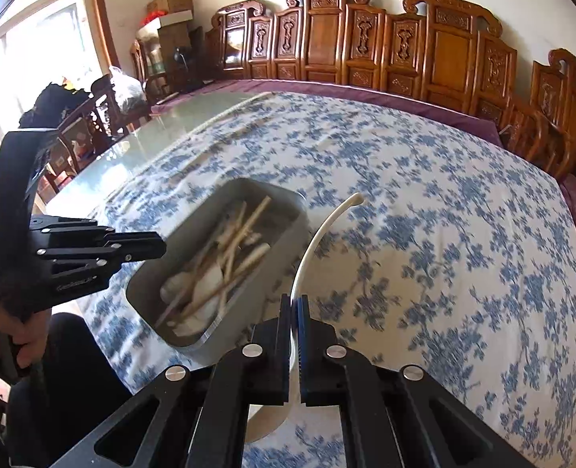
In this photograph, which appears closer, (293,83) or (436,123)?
(436,123)

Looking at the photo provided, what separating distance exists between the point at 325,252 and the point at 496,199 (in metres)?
0.340

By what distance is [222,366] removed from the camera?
0.069 meters

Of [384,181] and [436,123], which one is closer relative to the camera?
[384,181]

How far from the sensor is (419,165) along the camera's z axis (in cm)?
39.0

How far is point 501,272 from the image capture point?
0.230 m

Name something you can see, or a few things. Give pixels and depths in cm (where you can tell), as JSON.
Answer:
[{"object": "white rice spoon", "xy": [327, 224]}, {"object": "grey metal tray", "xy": [254, 284], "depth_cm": 21.8}, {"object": "tablecloth", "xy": [434, 252], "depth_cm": 26.6}]

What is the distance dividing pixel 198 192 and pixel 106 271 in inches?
11.17

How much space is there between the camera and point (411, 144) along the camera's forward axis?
0.442m

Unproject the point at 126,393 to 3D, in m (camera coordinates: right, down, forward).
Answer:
(-0.190, 0.183, 0.193)

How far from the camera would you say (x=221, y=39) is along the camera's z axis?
1387 mm

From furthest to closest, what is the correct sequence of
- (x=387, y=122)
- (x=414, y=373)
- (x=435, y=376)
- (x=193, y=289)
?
1. (x=387, y=122)
2. (x=193, y=289)
3. (x=435, y=376)
4. (x=414, y=373)

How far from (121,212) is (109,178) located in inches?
8.56

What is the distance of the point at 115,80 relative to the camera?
1.334 metres

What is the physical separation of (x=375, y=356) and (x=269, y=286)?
0.418 feet

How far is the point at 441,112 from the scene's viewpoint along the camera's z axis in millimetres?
851

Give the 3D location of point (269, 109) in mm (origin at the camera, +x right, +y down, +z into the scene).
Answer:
(-53, -351, 626)

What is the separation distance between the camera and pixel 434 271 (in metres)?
0.249
